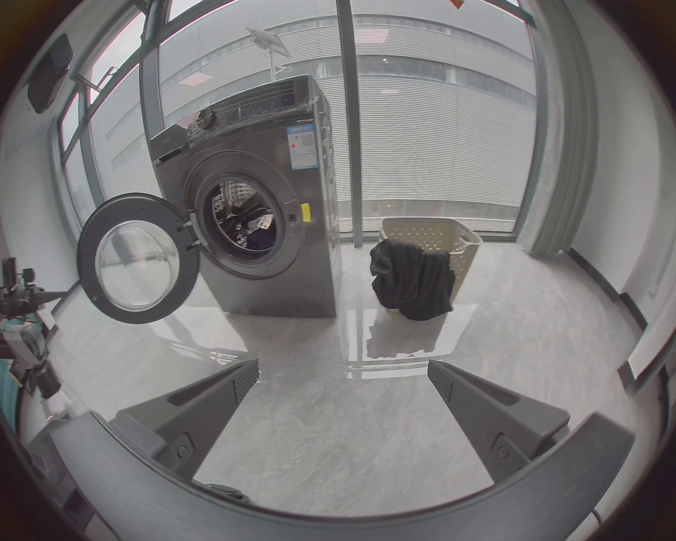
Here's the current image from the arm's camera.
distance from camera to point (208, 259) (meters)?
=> 0.642 meters
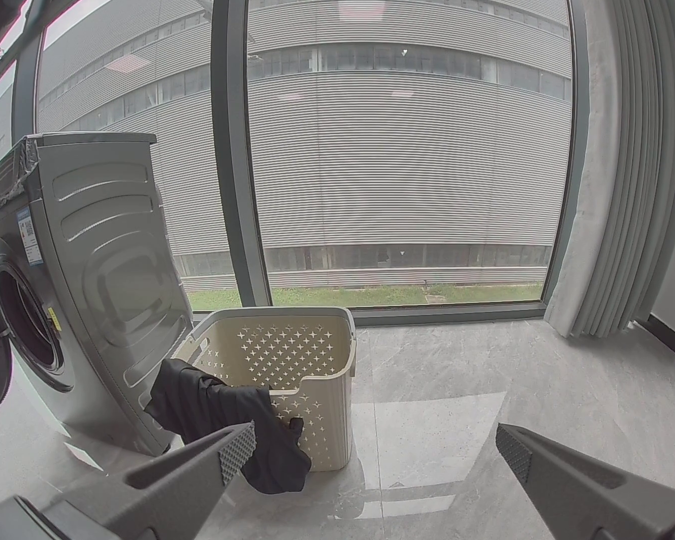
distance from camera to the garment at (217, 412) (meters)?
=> 0.425 meters
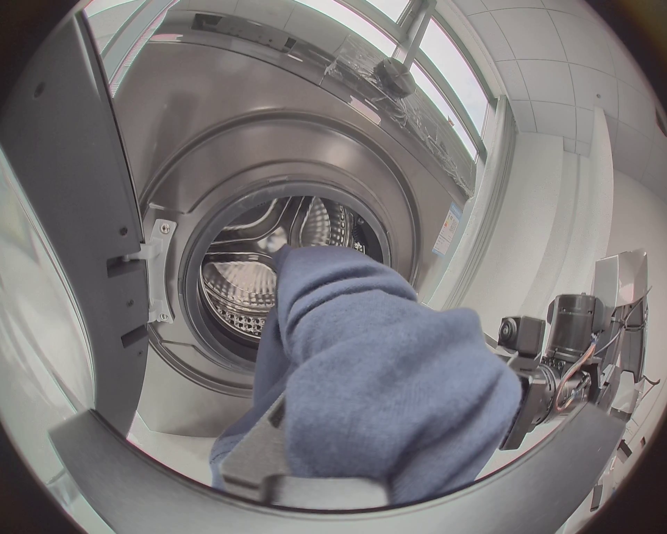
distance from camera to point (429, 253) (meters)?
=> 0.347 meters
